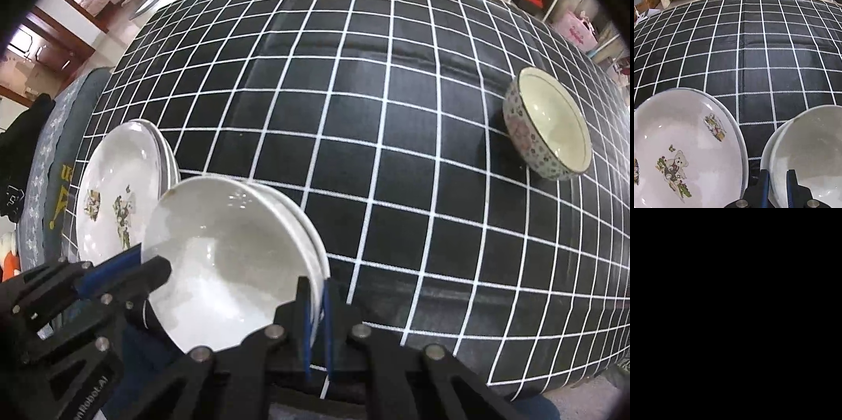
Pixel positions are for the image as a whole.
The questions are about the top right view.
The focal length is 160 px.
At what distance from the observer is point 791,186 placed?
0.081m

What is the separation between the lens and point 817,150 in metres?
0.139

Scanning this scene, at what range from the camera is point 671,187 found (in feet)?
0.565

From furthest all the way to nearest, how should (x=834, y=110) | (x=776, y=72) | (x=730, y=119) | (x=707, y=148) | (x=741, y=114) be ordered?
1. (x=776, y=72)
2. (x=741, y=114)
3. (x=707, y=148)
4. (x=730, y=119)
5. (x=834, y=110)

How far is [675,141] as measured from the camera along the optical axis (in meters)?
0.191

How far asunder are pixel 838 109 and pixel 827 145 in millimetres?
45

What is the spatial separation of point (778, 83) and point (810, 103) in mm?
57

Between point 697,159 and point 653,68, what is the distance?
8.29 inches

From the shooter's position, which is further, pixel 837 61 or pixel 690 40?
pixel 690 40

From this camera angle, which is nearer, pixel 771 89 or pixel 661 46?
pixel 771 89

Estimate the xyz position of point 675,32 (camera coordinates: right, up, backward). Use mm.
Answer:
(-157, 173, -323)

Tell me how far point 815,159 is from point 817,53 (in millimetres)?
212

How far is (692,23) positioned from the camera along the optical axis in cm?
33.2

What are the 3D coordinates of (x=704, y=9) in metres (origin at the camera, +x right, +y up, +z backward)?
(-0.104, 0.254, -0.357)

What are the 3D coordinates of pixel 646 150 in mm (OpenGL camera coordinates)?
(-138, -58, -192)

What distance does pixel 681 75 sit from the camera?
258mm

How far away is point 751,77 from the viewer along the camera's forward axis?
24.0 cm

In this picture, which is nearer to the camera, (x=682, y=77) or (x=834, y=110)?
(x=834, y=110)

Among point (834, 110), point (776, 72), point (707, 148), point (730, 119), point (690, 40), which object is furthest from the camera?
point (690, 40)

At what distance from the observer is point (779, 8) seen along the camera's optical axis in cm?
33.8

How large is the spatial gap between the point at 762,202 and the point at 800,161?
3.25 inches

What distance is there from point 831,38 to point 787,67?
151 millimetres

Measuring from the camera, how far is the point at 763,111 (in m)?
0.213
